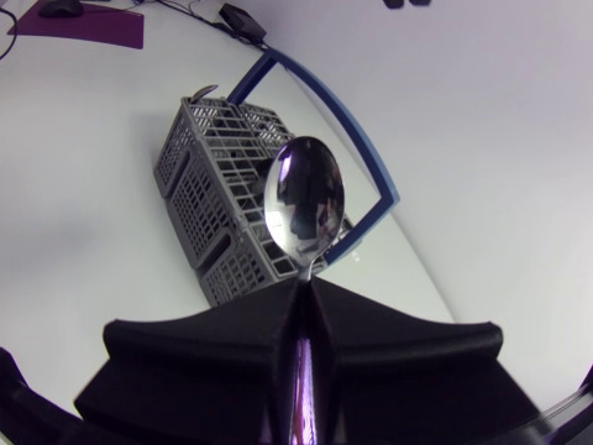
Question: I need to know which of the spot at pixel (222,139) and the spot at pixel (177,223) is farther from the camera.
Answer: the spot at pixel (177,223)

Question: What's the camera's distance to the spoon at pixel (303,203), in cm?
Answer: The camera is 9.7 cm from the spoon at pixel (303,203).

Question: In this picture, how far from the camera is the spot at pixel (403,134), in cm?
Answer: Its depth is about 69.2 cm.

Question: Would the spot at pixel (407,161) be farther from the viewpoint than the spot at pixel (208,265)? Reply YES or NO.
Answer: YES

